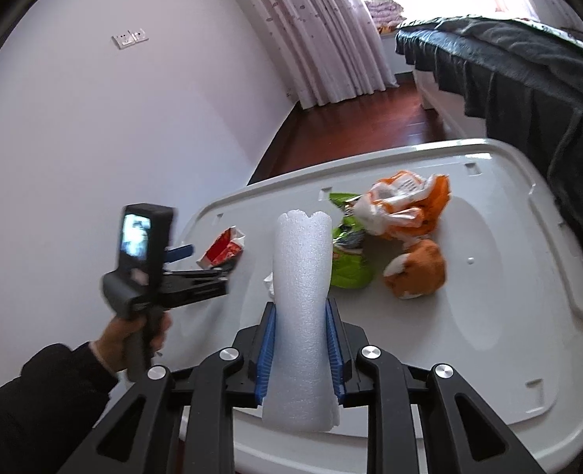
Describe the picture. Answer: A dark gripper reaches over a white surface with colourful packets and a pale, long object, while a hand holds a dark device at the left.
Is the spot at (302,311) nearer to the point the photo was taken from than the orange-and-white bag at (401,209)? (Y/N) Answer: Y
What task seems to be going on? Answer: A gripper seems to be picking up or sorting items on a white table.
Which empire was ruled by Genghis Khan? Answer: The Mongol Empire
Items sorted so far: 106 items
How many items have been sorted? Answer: 106 items
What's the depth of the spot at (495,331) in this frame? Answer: approx. 13.6 cm
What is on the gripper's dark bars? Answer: They have rows of round, silver-coloured screw heads.
